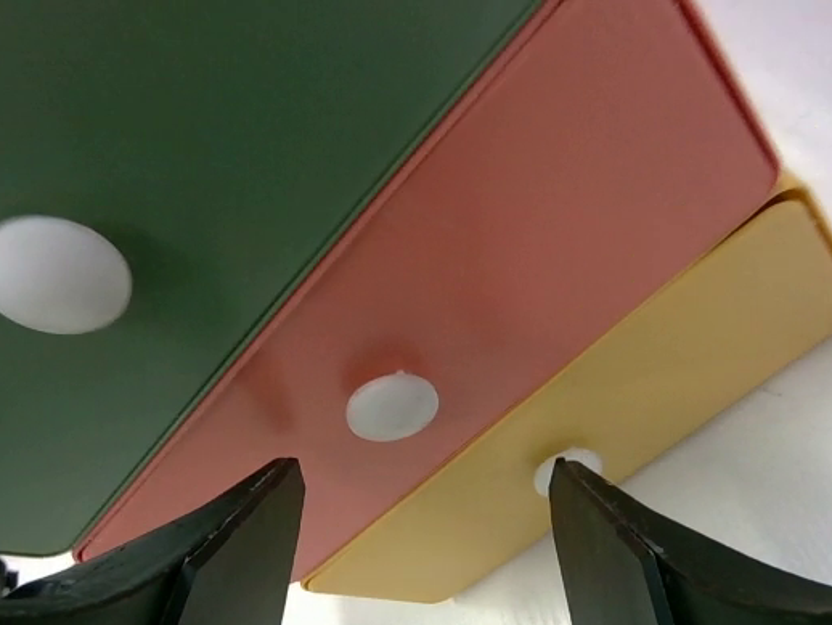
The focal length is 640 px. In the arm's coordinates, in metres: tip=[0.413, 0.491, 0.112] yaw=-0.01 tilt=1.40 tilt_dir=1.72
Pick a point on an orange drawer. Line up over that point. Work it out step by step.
Orange drawer: at (601, 156)
Going straight down, the gripper lands at: (627, 545)
Error right in the picture: about 0.066 m (measured in the arm's xy plane; from this camera angle, the point appears left of the landing spot)
Error up in the picture: about 0.037 m
Picture right, in the arm's axes = (cos(yaw), sin(yaw)) = (cos(-0.01), sin(-0.01)) = (1.000, -0.010)
Picture up, in the arm's axes = (-sin(yaw), cos(yaw)) = (0.010, 1.000)
Move = error right * picture right + error up * picture up = 0.066 * (1.000, -0.010) + 0.037 * (0.010, 1.000) = (0.066, 0.036) m
Goal = tip + move = (0.413, 0.491) + (0.066, 0.036) = (0.479, 0.527) m
Length of the move = sqrt(0.066^2 + 0.036^2) = 0.075 m
Lined up already (within 0.02 m)? 0.075 >= 0.02, so no
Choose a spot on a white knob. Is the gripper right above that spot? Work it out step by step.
White knob: at (48, 273)
Going straight down, the gripper lands at: (627, 545)
Error right in the picture: about 0.001 m
Error up in the picture: about 0.009 m
Picture right, in the arm's axes = (cos(yaw), sin(yaw)) = (cos(-0.01), sin(-0.01)) = (1.000, -0.010)
Picture up, in the arm's axes = (-sin(yaw), cos(yaw)) = (0.010, 1.000)
Move = error right * picture right + error up * picture up = 0.001 * (1.000, -0.010) + 0.009 * (0.010, 1.000) = (0.001, 0.009) m
Goal = tip + move = (0.413, 0.491) + (0.001, 0.009) = (0.414, 0.500) m
Length of the move = sqrt(0.001^2 + 0.009^2) = 0.009 m
Lined up (within 0.02 m)? 0.009 < 0.02, so yes
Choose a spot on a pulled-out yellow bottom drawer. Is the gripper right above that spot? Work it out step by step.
Pulled-out yellow bottom drawer: at (776, 288)
Going straight down, the gripper lands at: (627, 545)
Error right in the picture: about 0.074 m
Error up in the picture: about 0.044 m
Picture right, in the arm's axes = (cos(yaw), sin(yaw)) = (cos(-0.01), sin(-0.01)) = (1.000, -0.010)
Picture up, in the arm's axes = (-sin(yaw), cos(yaw)) = (0.010, 1.000)
Move = error right * picture right + error up * picture up = 0.074 * (1.000, -0.010) + 0.044 * (0.010, 1.000) = (0.074, 0.043) m
Goal = tip + move = (0.413, 0.491) + (0.074, 0.043) = (0.487, 0.534) m
Length of the move = sqrt(0.074^2 + 0.043^2) = 0.086 m
Lined up (within 0.02 m)? 0.086 >= 0.02, so no
